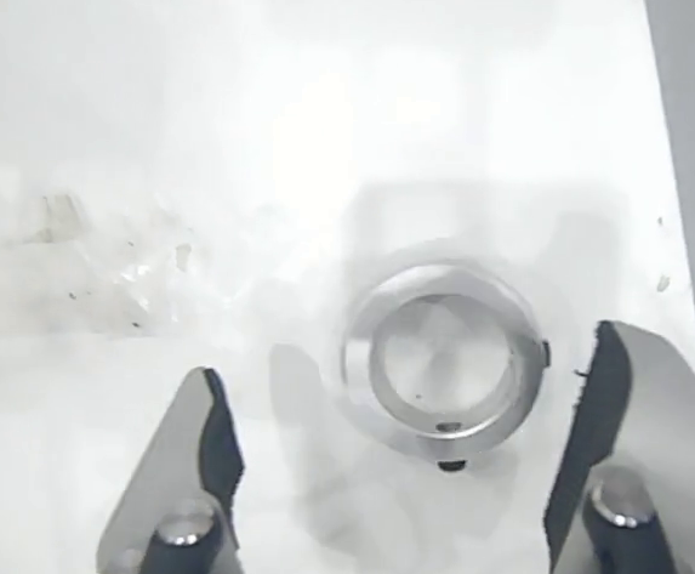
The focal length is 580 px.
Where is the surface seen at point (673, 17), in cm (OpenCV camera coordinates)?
(36.9, -31.2, 65.4)

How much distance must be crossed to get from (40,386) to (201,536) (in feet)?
0.387

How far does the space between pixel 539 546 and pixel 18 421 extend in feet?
0.526

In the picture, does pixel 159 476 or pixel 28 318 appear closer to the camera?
pixel 159 476

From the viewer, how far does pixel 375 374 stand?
0.144 metres

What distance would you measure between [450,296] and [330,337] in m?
0.034

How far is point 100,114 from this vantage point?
0.160 metres

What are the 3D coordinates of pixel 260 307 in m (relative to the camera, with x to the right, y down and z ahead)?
(-0.024, 0.006, 0.161)

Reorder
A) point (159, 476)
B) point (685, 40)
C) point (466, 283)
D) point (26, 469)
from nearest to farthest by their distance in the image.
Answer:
point (159, 476) < point (466, 283) < point (26, 469) < point (685, 40)

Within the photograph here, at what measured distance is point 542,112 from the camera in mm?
140

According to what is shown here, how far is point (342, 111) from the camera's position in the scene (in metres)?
0.149

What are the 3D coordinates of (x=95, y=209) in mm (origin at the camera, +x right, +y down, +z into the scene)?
(-67, -20, 164)

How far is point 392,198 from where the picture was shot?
15.0 cm

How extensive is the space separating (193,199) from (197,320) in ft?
0.106

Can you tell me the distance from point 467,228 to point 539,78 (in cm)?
3.9

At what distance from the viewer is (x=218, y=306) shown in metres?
0.163

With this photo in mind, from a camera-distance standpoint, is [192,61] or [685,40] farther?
[685,40]

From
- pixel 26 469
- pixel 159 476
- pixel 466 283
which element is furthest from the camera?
pixel 26 469

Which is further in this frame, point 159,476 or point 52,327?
point 52,327

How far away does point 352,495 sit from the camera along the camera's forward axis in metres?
0.166

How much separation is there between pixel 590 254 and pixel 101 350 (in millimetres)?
136

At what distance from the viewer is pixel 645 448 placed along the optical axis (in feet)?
0.255

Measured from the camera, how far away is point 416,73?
14.5cm
